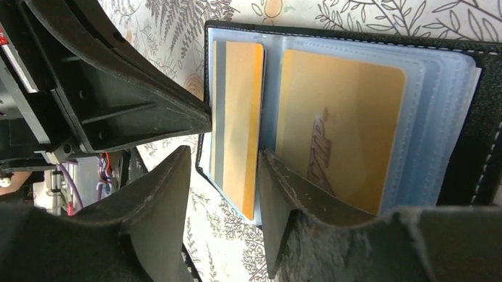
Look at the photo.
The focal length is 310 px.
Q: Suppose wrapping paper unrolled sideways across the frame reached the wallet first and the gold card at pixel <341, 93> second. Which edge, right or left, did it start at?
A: right
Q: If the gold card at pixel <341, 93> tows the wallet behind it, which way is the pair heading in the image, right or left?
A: left
